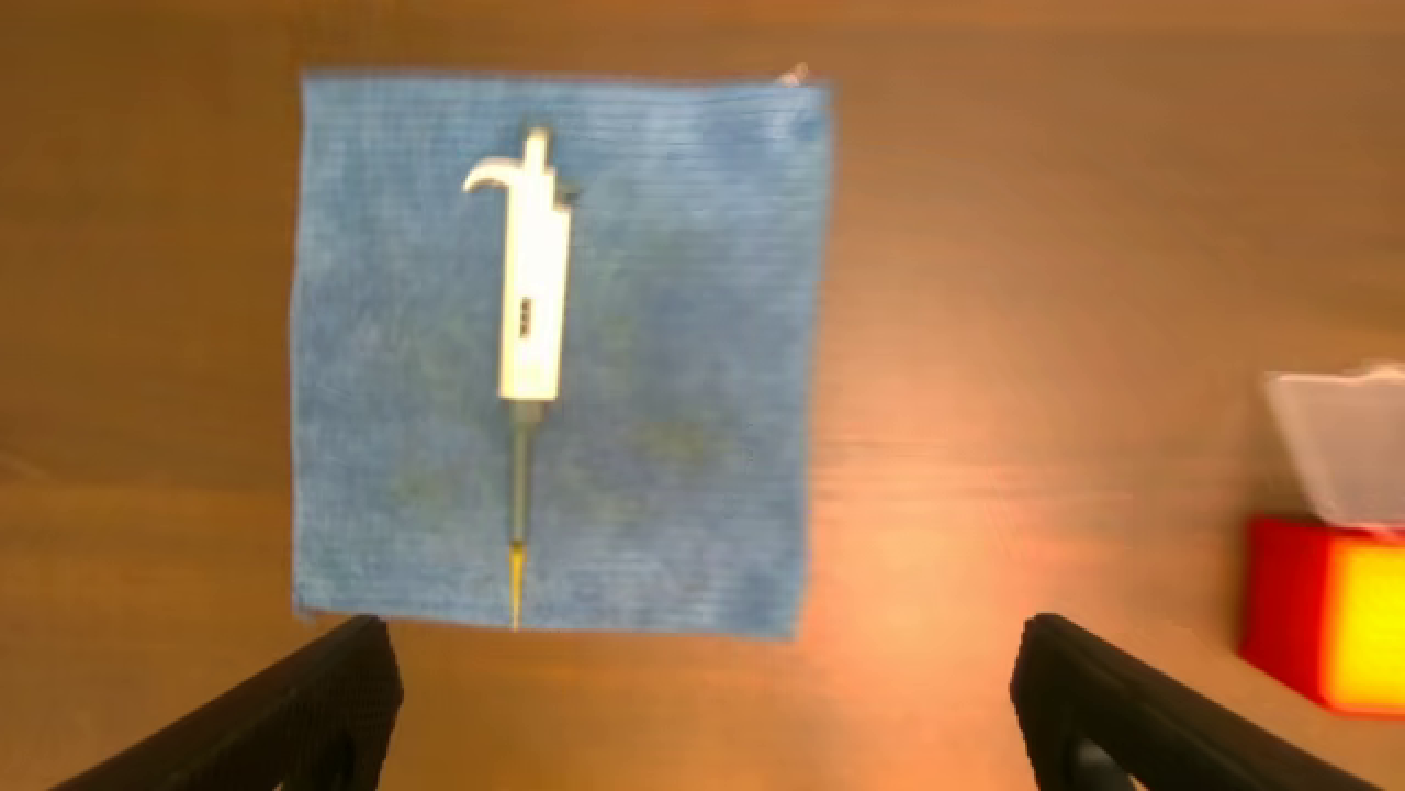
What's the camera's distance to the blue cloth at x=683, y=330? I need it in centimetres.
39.5 centimetres
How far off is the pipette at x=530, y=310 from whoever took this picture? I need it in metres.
0.375 metres
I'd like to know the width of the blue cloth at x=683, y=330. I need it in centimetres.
29.3 centimetres
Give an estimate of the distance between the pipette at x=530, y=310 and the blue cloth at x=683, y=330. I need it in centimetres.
8.4 centimetres
